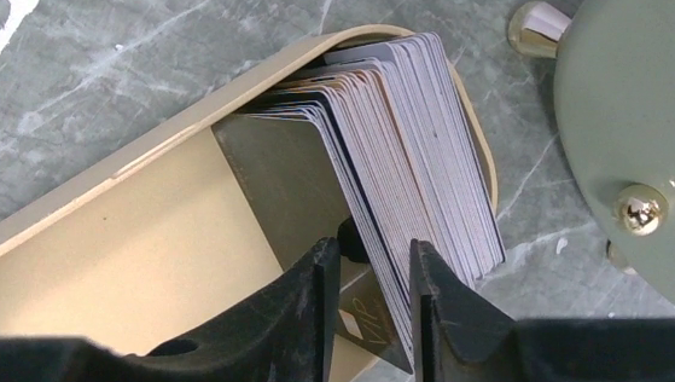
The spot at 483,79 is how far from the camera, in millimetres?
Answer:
239 millimetres.
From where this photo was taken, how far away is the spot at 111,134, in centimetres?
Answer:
17.5 centimetres.
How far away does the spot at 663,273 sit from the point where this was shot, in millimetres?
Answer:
246 millimetres.
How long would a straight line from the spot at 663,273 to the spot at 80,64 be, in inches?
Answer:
10.5 inches.
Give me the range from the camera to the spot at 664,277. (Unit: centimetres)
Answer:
24.7 centimetres.
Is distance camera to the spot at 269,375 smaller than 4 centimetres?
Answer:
No.
